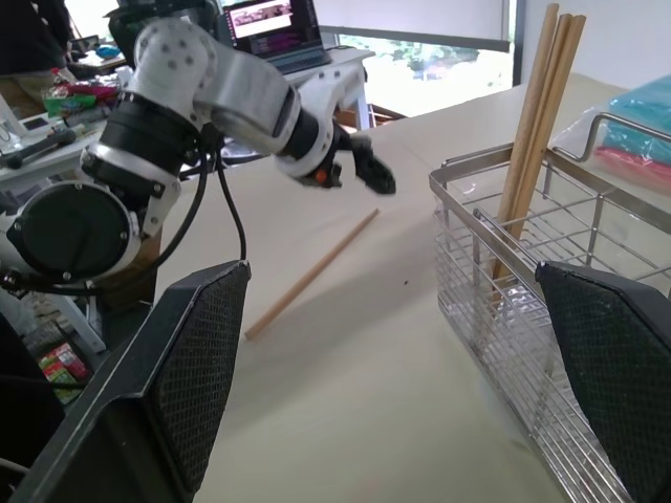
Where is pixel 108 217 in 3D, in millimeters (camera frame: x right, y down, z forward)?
(-143, -22, 266)

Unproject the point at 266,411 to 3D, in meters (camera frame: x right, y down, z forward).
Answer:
(-0.049, 0.126, 0.325)

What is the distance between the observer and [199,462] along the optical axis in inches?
2.72

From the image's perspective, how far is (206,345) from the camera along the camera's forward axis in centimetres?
7.3

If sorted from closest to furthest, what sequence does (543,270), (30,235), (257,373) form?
(543,270) < (30,235) < (257,373)

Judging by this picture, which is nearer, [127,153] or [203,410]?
[203,410]

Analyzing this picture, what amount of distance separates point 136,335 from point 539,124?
11.52 inches

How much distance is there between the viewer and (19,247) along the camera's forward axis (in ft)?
0.83

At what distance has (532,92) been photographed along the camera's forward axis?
27.6cm

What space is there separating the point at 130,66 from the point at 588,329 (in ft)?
1.12

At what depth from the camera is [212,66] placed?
0.939 feet

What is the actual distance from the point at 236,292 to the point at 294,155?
0.903 feet

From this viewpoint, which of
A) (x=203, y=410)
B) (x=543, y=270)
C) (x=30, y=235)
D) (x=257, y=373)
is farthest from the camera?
(x=257, y=373)

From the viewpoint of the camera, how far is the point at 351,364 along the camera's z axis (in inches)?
13.69

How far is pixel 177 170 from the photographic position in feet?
0.99

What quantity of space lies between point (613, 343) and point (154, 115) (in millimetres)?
286

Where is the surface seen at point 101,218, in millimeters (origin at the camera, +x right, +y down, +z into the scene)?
(-147, -21, 264)

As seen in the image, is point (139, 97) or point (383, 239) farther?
point (383, 239)

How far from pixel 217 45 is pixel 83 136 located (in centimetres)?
101.8

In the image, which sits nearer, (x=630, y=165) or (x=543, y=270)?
(x=543, y=270)

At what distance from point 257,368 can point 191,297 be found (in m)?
0.31

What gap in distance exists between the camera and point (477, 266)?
10.64 inches

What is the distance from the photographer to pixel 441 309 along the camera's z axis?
1.215 feet
